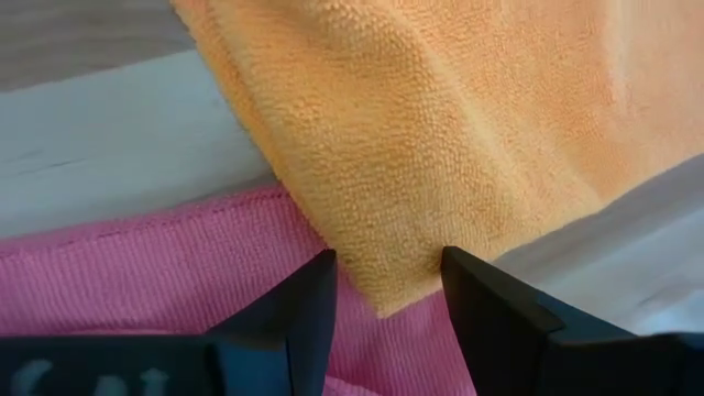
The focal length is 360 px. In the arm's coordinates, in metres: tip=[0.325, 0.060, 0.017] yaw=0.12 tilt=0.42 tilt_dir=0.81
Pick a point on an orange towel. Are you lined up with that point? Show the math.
Orange towel: pixel (458, 120)
Where the gripper would land: (378, 258)
Gap right in the picture ≈ 0.029 m
Gap up in the picture ≈ 0.045 m
Picture right, in the arm's axes = (cos(yaw), sin(yaw)) = (cos(0.12), sin(0.12)) = (0.993, 0.120)
Picture up, in the arm's axes = (-sin(yaw), cos(yaw)) = (-0.120, 0.993)
Move = gap right * picture right + gap up * picture up = 0.029 * (0.993, 0.120) + 0.045 * (-0.120, 0.993) = (0.023, 0.048) m
Goal = tip + move = (0.325, 0.060) + (0.023, 0.048) = (0.348, 0.108) m
Length of the move = sqrt(0.023^2 + 0.048^2) = 0.053 m
Lined up (within 0.02 m)? 0.053 >= 0.02, so no
